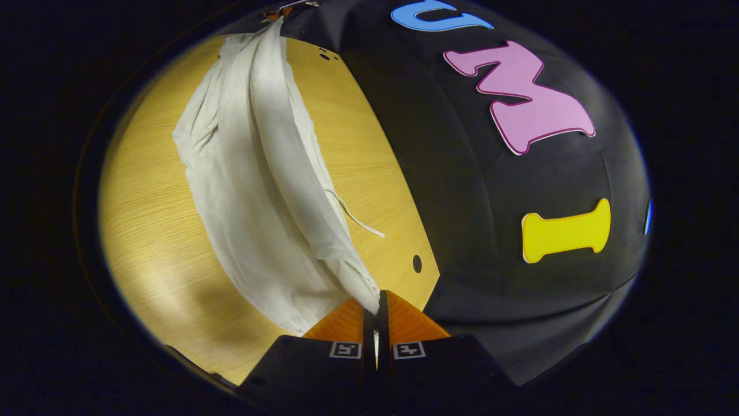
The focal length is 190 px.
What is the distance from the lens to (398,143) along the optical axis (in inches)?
21.39

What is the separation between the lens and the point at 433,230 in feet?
1.87

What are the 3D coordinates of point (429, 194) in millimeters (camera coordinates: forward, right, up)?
(530, 177, 62)

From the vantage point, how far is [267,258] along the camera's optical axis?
6.56 inches

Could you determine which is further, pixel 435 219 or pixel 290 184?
pixel 435 219

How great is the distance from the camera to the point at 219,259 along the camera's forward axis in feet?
0.45

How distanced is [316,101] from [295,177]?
13.66 inches

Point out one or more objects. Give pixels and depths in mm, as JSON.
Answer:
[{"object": "drawstring", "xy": [355, 216], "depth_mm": 351}]

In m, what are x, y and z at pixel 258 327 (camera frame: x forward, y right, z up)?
(0.142, -0.127, -0.149)

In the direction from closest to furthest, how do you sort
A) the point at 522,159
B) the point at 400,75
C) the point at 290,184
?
the point at 290,184 < the point at 522,159 < the point at 400,75

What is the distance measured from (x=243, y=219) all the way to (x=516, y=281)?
0.66 metres

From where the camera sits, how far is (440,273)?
0.61m

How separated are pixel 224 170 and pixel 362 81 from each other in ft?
2.12

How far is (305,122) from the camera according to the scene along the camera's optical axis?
0.30 metres

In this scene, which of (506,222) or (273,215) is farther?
(506,222)

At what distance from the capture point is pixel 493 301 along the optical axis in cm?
46.1

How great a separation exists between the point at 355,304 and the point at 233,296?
0.467 feet

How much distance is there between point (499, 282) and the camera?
1.425 ft
